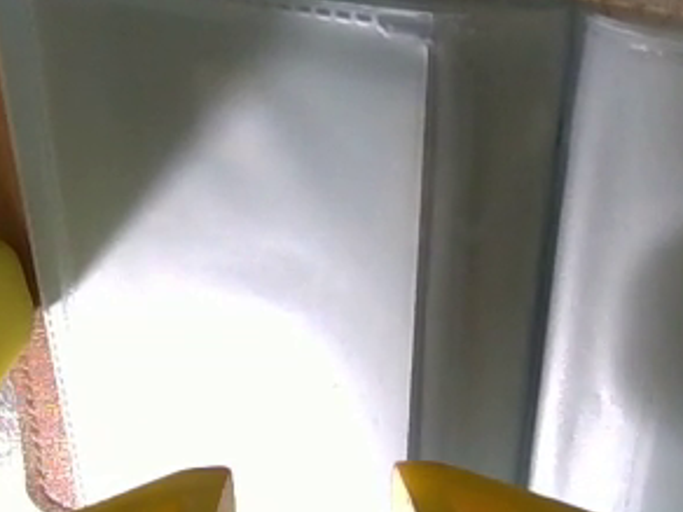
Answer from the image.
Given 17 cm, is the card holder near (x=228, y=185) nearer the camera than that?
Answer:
yes
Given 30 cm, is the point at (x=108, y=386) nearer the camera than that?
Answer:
yes
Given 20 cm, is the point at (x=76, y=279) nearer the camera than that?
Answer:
yes
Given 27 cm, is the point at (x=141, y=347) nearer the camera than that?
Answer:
yes
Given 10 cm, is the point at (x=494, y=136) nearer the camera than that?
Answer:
yes
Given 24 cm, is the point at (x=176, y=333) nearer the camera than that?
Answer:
yes
